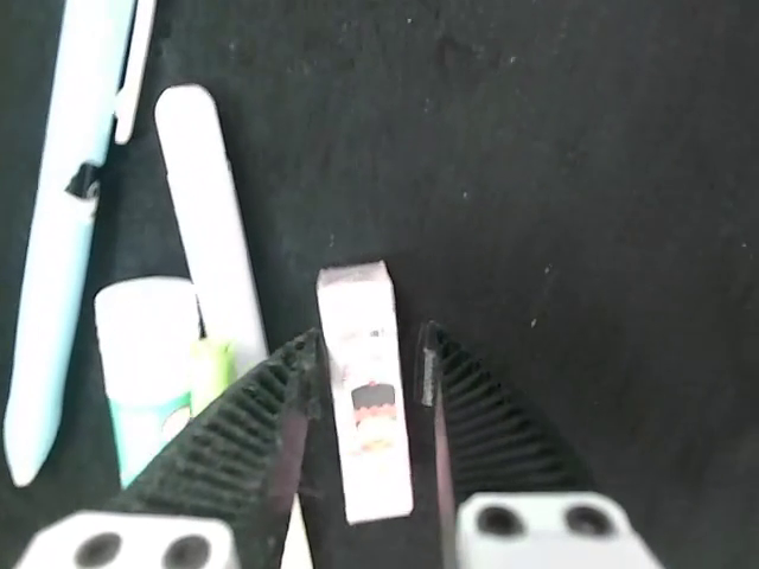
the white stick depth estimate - 12 centimetres
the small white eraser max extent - 6 centimetres
